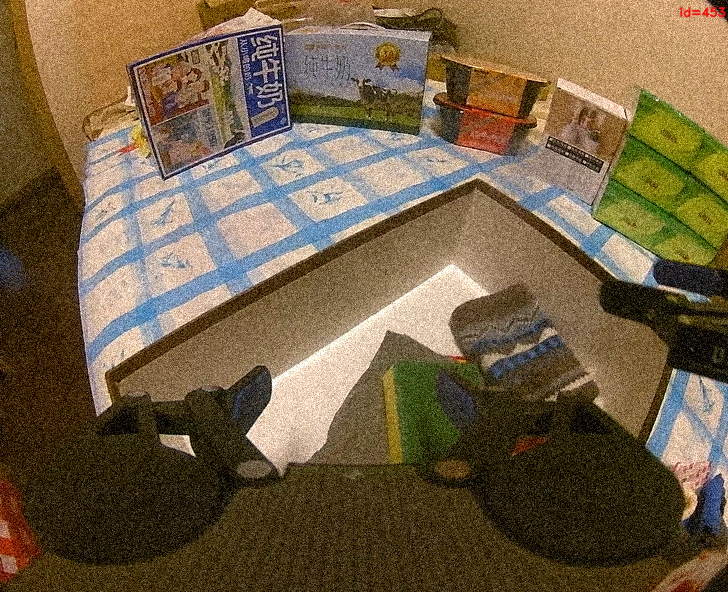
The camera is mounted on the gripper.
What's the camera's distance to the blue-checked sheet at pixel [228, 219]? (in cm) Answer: Roughly 44.5 cm.
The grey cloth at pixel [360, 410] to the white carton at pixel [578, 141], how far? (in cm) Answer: Roughly 55.0 cm.
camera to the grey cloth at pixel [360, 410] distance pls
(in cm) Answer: Roughly 25.0 cm.
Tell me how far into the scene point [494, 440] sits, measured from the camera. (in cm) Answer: Roughly 6.9 cm.
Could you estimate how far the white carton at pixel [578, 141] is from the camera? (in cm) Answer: Roughly 44.6 cm.
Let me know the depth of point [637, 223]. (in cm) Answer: Roughly 42.2 cm.
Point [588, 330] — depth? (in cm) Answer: Roughly 26.5 cm.
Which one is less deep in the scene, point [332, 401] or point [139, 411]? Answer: Point [139, 411].
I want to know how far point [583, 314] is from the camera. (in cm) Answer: Roughly 26.5 cm.
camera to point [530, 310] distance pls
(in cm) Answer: Roughly 30.0 cm.
